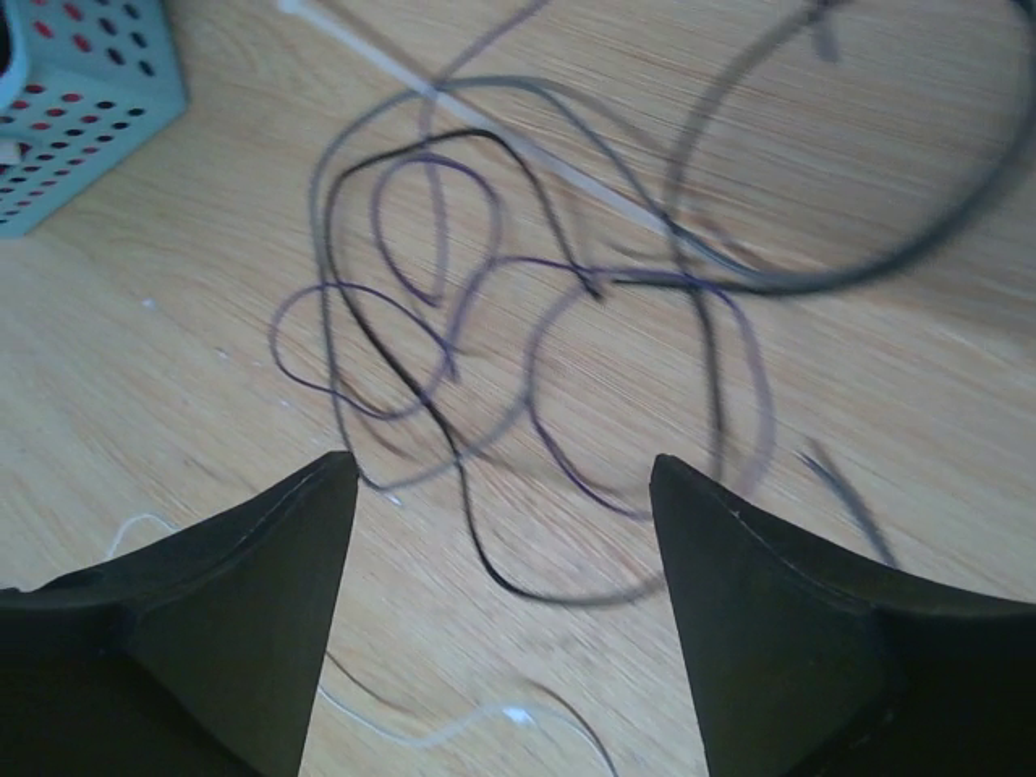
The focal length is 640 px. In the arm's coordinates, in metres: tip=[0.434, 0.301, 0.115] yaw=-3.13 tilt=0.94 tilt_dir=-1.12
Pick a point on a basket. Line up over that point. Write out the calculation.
Basket: at (91, 81)
Where the gripper would land: (641, 427)
Gap right in the image ≈ -0.242 m
Gap up in the image ≈ 0.155 m
Image right, in the arm's axes = (cos(yaw), sin(yaw)) = (cos(-3.13), sin(-3.13)) = (-1.000, -0.012)
Image up, in the arm's axes = (-sin(yaw), cos(yaw)) = (0.012, -1.000)
Move = gap right * image right + gap up * image up = -0.242 * (-1.000, -0.012) + 0.155 * (0.012, -1.000) = (0.244, -0.152) m
New position = tip + move = (0.434, 0.301) + (0.244, -0.152) = (0.678, 0.149) m
Distance to move = sqrt(0.244^2 + (-0.152)^2) = 0.287 m
Already lined up (within 0.02 m)? 0.287 >= 0.02, so no
